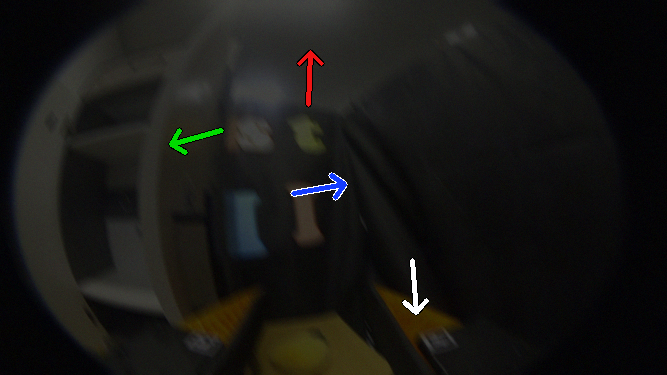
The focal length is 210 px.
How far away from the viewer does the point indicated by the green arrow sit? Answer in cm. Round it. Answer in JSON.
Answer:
{"value_cm": 11}
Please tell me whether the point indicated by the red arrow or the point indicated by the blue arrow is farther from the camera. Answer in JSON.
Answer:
{"value": "point indicated by the red arrow"}
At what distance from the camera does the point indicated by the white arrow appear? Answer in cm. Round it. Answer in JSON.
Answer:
{"value_cm": 9}
